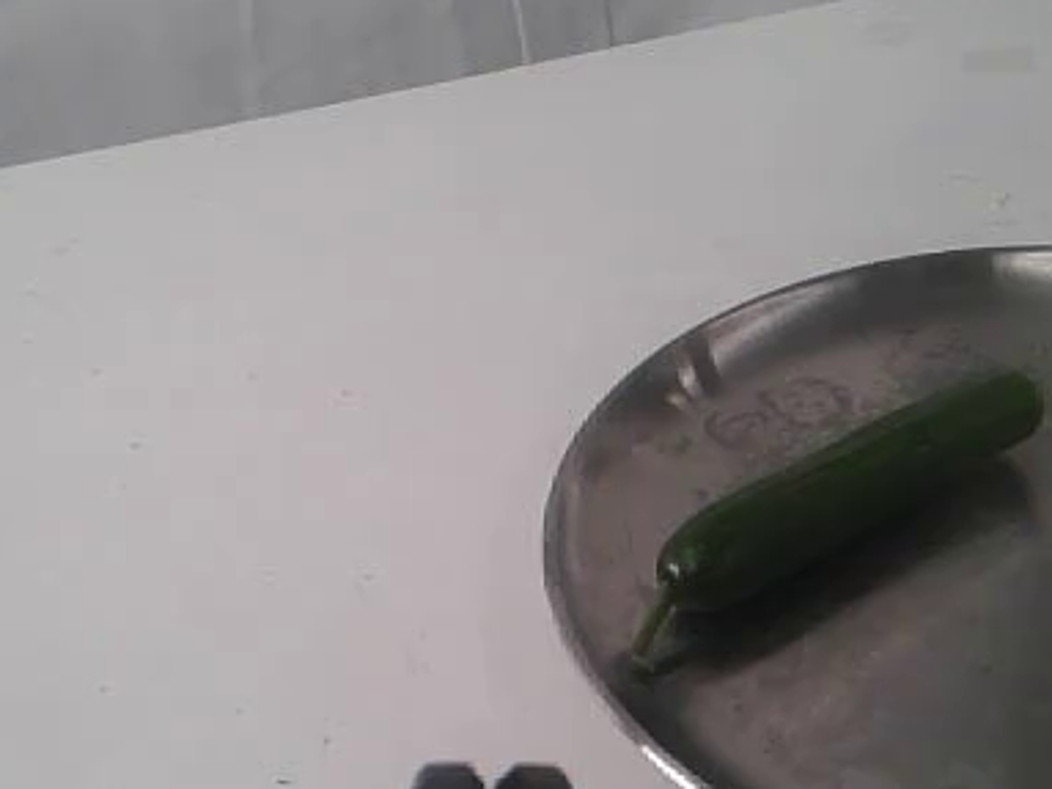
the plate at column 1028, row 760 distance from lens = 0.27 meters.
the vegetable at column 841, row 487 depth from viewpoint = 0.31 meters.
grip width for the vegetable at column 841, row 487 = 0.02 meters.
spatial distance the plate at column 1028, row 760 to the vegetable at column 841, row 487 = 0.07 meters.
